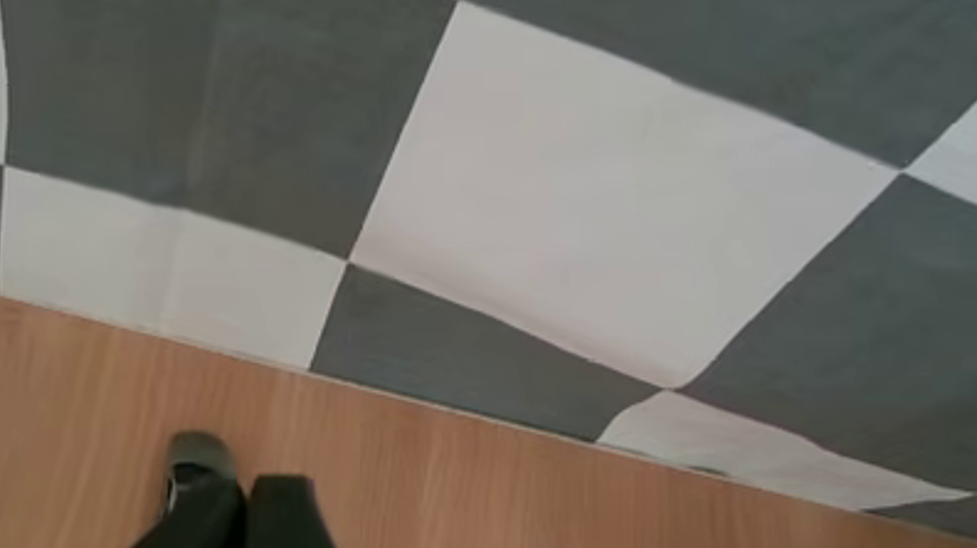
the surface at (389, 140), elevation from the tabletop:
6 in
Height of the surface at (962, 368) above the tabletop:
6 in
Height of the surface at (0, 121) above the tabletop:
4 in
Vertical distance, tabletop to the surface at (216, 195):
4 in
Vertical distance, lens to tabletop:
18 in
